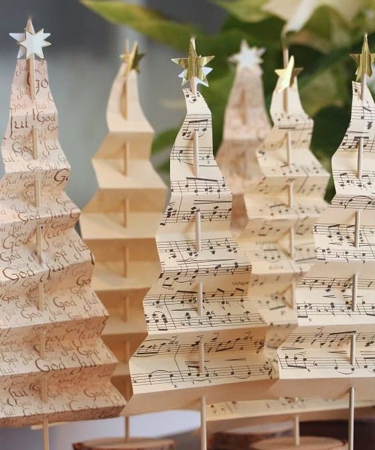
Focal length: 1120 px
Input: What distance is the white star topper at (31,41) from the camera at?
Output: About 18.7 in.
Input: What distance separates the cream colored paper at (125,221) from the camera?
Output: About 21.6 in.
Input: Give me the depth of the sheet music paper at (276,238).
Output: About 21.0 in.
Input: How far away does the gold star topper at (194,66) sit from the point where this was shot?
Output: About 18.3 in.
Input: What's the camera's distance to the wooden skewer stick at (290,184)?
Output: About 20.6 in.
Input: please estimate depth for point (343,114)
Output: About 24.9 in.
